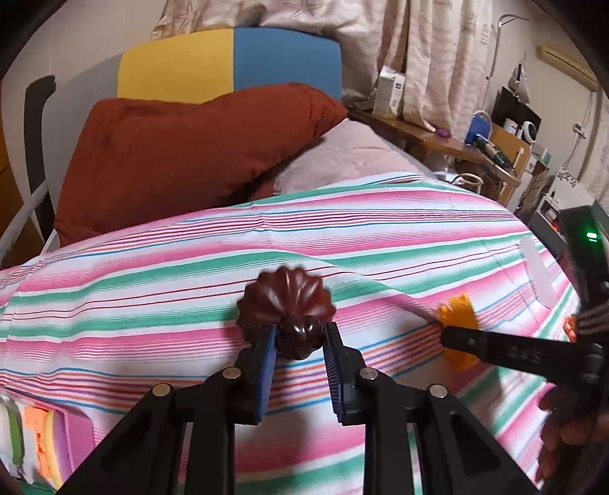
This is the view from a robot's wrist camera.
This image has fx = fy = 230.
- depth at the striped bedspread near (380,228): 27.5 cm
- the rust-red pillow near (182,152) camera distance: 27.2 cm
- distance between point (341,175) and the rust-red pillow near (182,152): 26.6 cm
